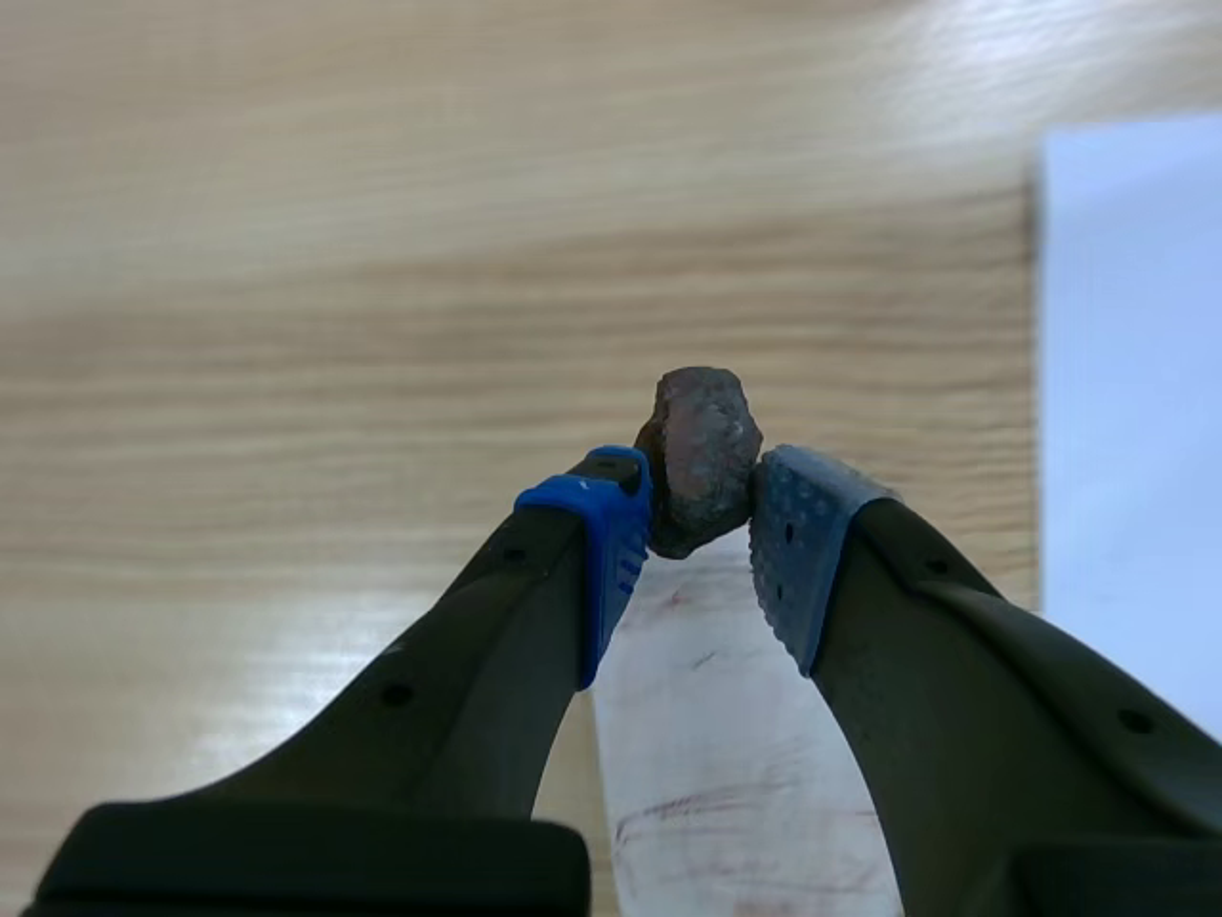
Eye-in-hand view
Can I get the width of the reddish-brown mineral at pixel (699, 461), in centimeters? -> 2.1 centimeters
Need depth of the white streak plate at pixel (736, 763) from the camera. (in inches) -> 6.5 inches
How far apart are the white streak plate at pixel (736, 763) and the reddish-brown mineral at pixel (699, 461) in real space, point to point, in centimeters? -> 7.1 centimeters
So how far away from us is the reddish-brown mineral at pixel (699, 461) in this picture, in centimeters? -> 14.3 centimeters
